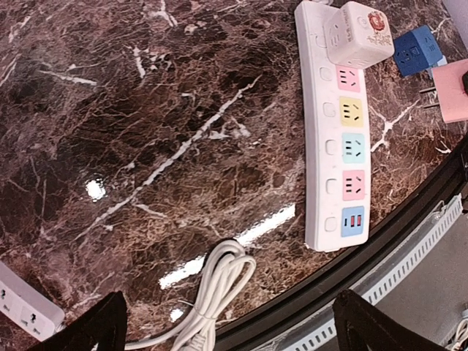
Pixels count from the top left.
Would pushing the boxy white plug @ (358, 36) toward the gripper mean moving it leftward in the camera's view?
yes
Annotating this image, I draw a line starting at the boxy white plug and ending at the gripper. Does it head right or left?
left
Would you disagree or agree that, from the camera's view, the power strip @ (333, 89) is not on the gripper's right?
disagree
